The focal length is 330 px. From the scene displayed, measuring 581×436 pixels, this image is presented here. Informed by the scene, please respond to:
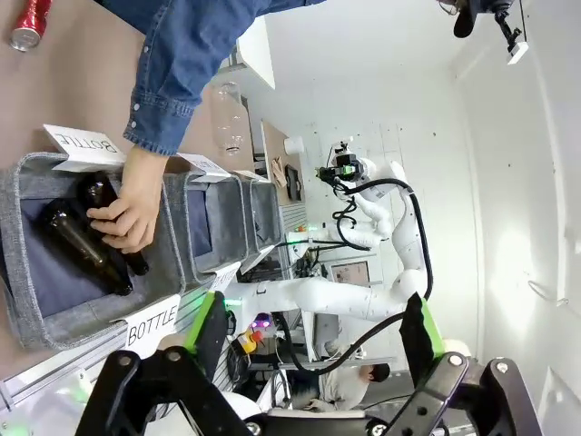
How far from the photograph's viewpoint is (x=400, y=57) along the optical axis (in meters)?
3.255

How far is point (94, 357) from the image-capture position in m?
0.389

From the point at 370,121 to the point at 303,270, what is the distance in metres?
2.040

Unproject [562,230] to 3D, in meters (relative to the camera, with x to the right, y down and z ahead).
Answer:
(1.788, 0.048, 1.639)

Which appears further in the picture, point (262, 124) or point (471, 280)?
point (471, 280)

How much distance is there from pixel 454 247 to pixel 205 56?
3.684 meters

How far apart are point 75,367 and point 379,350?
376.9 centimetres

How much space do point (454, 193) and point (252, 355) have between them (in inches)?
119.07

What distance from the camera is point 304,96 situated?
369.4 cm

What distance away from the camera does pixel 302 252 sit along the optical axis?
7.235 ft

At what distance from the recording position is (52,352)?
0.334m

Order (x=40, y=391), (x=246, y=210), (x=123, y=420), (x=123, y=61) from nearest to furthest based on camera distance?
(x=123, y=420) < (x=40, y=391) < (x=123, y=61) < (x=246, y=210)

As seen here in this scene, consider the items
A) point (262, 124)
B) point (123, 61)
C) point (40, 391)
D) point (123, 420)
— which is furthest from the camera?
point (262, 124)

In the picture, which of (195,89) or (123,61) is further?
(123,61)

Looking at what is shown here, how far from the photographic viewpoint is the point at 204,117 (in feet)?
2.996

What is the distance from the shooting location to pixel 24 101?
33.1 cm

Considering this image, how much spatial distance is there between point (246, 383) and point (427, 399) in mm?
1299

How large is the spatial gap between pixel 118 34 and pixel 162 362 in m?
0.689

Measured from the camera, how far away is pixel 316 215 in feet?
11.633

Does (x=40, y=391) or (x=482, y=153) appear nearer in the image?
(x=40, y=391)

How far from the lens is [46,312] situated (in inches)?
13.54

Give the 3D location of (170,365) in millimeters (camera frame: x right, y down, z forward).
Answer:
(-39, 46, 96)

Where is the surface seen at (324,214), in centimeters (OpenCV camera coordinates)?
(36.6, -8.8, 352.5)
